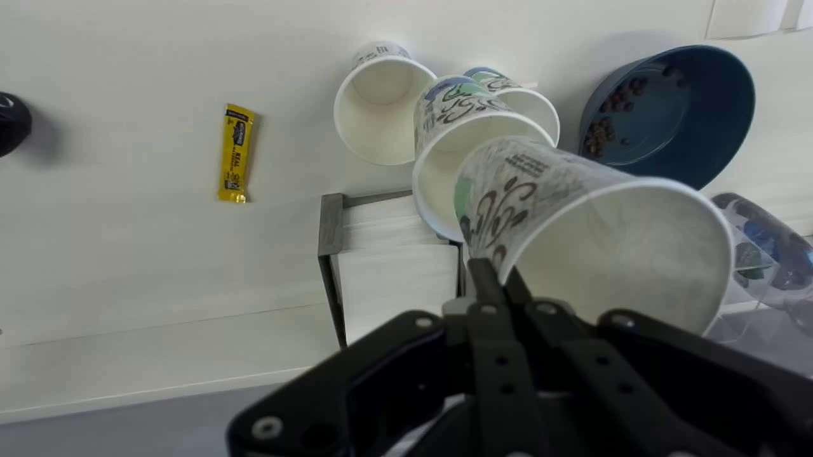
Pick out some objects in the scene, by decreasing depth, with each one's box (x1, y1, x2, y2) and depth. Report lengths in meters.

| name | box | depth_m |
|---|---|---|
| clear plastic container | [706, 194, 813, 376] | 0.551 |
| blue bowl | [579, 46, 755, 190] | 0.511 |
| white paper napkin | [343, 195, 418, 225] | 0.509 |
| white paper napkin | [338, 244, 458, 344] | 0.496 |
| white paper napkin | [343, 215, 448, 250] | 0.480 |
| yellow condiment packet | [218, 104, 255, 203] | 0.457 |
| black round object | [0, 92, 32, 157] | 0.406 |

